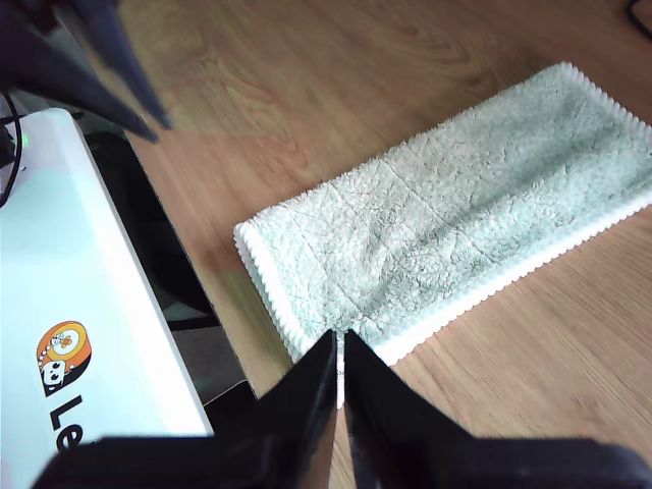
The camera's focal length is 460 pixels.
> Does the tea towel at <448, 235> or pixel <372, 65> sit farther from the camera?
pixel <372, 65>
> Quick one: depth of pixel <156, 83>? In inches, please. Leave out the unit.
17.8
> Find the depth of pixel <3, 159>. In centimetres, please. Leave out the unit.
40.3
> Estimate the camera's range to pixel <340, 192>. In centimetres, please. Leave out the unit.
33.1
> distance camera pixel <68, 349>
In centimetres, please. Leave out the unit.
30.2
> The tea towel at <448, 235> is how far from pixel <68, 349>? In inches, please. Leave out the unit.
10.1
